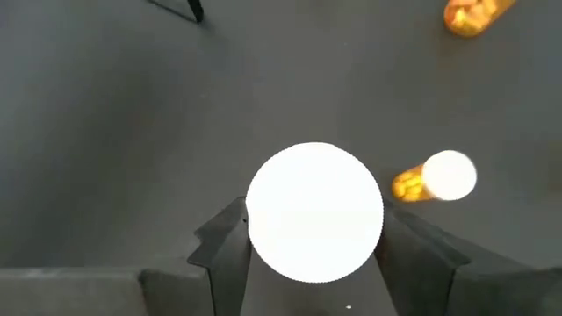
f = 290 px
Suppose the image is a map with north at the top. Is the white cap at [314, 198] north of the small orange bottle at [471, 14]?
no
Working right-to-left across the frame, which of the white cap at [314, 198] and the small orange bottle at [471, 14] gets handled last, the white cap at [314, 198] or the small orange bottle at [471, 14]?
the white cap
Is the list [the small orange bottle at [471, 14], the white cap at [314, 198]] already sorted by image x from largest to smallest, with x growing rightward?
yes
If the items were listed from top to bottom as they appear in the image, would the small orange bottle at [471, 14] come before the white cap at [314, 198]?
yes
